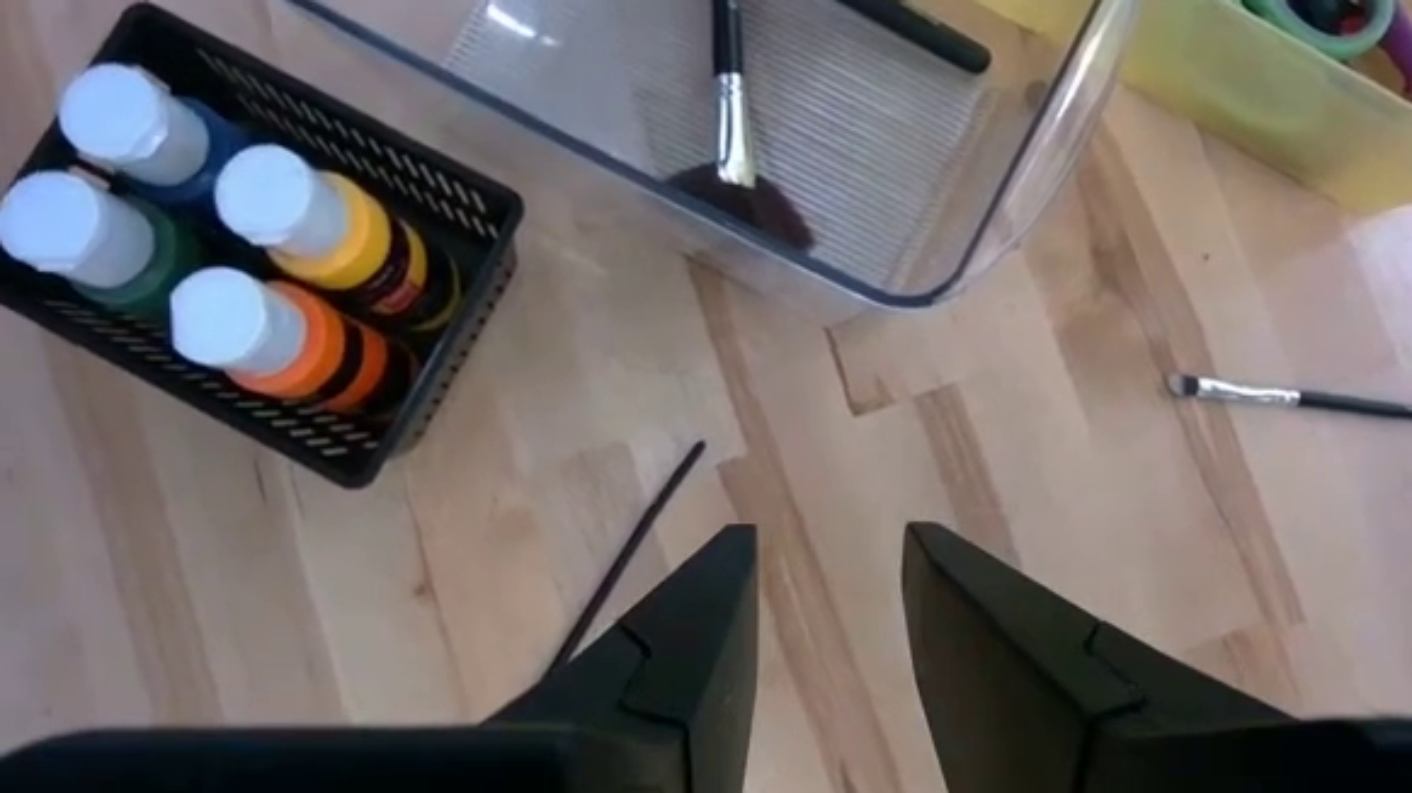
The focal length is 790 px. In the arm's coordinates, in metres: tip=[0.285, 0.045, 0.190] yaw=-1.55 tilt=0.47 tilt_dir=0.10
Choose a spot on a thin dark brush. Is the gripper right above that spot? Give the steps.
Thin dark brush: at (641, 529)
Spot straight below the gripper: (822, 538)
Offset right in the image ≈ -0.071 m
Offset up in the image ≈ 0.003 m
Image right, in the arm's axes = (cos(yaw), sin(yaw)) = (cos(-1.55), sin(-1.55)) = (0.021, -1.000)
Image up, in the arm's axes = (-sin(yaw), cos(yaw)) = (1.000, 0.021)
Move = offset right × image right + offset up × image up = -0.071 × (0.021, -1.000) + 0.003 × (1.000, 0.021) = (0.002, 0.071) m
New position = tip + move = (0.285, 0.045) + (0.002, 0.071) = (0.287, 0.116) m
Length of the move = √(0.002² + 0.071²) = 0.071 m
Lined up (within 0.02 m)? 0.071 ≥ 0.02, so no
